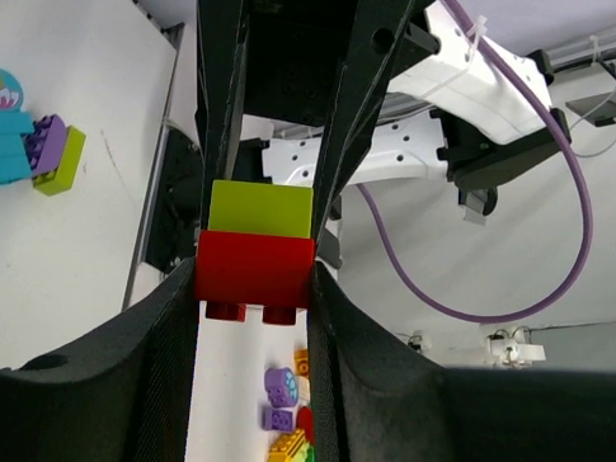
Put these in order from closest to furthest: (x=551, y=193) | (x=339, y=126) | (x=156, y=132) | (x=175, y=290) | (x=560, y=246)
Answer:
1. (x=175, y=290)
2. (x=339, y=126)
3. (x=156, y=132)
4. (x=551, y=193)
5. (x=560, y=246)

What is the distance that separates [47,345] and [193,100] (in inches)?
16.26

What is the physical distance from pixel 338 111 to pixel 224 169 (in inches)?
1.76

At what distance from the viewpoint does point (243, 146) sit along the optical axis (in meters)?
0.549

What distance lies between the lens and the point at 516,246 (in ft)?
5.207

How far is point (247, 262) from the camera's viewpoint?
134 millimetres

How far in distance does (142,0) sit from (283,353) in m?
0.595

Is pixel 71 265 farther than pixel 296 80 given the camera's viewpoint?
Yes

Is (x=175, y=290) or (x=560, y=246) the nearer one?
(x=175, y=290)

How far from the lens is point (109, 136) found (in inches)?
21.69

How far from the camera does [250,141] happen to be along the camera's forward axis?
21.68 inches

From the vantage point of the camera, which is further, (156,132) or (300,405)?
(300,405)

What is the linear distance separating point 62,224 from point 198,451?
0.324m

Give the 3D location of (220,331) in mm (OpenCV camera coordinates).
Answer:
(-123, 140, 693)

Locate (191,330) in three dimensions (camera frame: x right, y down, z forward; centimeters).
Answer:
(-2.9, 2.5, 12.3)

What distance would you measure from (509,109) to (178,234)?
398 millimetres

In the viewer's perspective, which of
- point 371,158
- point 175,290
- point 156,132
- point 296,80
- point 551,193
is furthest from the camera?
point 551,193

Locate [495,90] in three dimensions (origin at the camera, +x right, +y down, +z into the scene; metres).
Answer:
(0.149, -0.112, 0.400)

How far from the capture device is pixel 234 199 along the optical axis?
0.501 ft

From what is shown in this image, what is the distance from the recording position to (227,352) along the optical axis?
70.0 cm

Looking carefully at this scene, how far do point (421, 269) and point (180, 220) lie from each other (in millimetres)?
1264

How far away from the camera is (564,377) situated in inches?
1.41

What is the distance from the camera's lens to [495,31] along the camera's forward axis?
75.7cm
